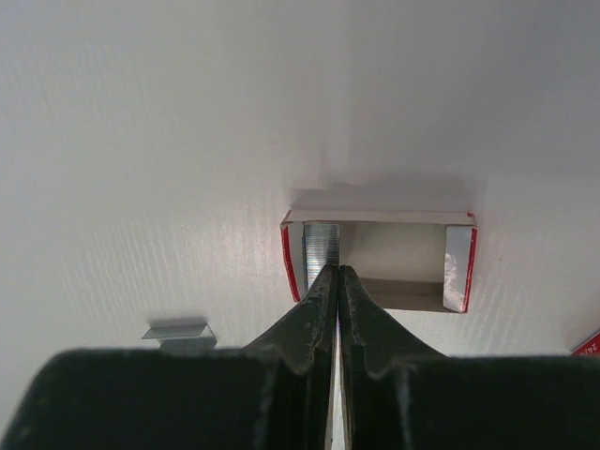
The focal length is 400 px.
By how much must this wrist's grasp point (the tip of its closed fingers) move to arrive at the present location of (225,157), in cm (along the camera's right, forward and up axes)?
(-4.1, 0.3, 4.2)

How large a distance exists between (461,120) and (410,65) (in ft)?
0.076

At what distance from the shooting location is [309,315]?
95mm

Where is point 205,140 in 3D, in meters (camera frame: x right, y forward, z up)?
(-0.034, 0.150, 0.031)

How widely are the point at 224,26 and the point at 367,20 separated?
0.147 ft

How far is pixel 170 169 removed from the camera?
161 mm

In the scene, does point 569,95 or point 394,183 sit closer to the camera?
point 569,95

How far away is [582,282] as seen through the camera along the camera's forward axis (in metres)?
0.134

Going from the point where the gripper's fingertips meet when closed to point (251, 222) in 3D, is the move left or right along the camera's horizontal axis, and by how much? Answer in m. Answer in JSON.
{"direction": "left", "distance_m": 0.033}

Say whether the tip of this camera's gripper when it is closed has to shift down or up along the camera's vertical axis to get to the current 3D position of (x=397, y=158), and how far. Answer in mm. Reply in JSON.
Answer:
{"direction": "up", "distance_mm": 39}

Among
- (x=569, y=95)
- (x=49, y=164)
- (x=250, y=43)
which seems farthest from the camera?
(x=49, y=164)

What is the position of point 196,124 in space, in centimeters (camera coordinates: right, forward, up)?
(-3.7, 14.8, 3.6)

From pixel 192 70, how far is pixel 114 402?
126 mm

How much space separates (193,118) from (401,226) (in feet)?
0.273

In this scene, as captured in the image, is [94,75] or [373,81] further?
[94,75]

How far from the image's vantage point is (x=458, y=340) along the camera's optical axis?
0.533ft

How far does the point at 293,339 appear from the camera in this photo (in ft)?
0.264

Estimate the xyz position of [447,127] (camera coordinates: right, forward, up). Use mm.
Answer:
(47, 123, 31)

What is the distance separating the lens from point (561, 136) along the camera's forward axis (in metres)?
0.114

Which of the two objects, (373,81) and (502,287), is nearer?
(373,81)

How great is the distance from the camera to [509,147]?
12.0cm

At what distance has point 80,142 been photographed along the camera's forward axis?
0.549 feet

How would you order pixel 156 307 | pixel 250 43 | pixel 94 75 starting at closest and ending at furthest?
pixel 250 43 < pixel 94 75 < pixel 156 307

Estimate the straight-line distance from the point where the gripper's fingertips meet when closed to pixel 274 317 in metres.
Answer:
0.051

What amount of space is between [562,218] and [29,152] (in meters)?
0.207

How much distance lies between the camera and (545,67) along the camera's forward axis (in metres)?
0.107

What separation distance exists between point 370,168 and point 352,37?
41mm
